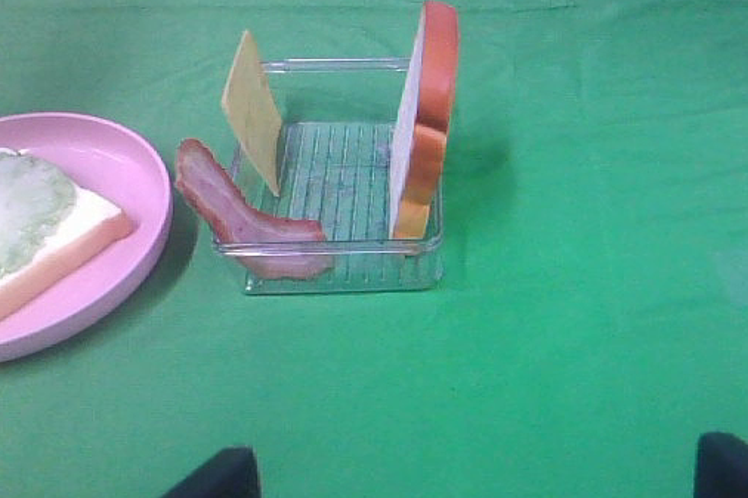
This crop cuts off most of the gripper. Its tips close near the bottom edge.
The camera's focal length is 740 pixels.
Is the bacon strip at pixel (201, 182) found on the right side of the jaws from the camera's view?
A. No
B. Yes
A
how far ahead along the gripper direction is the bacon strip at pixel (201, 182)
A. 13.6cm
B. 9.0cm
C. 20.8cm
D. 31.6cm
D
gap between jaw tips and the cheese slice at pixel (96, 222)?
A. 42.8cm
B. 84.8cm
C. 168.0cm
A
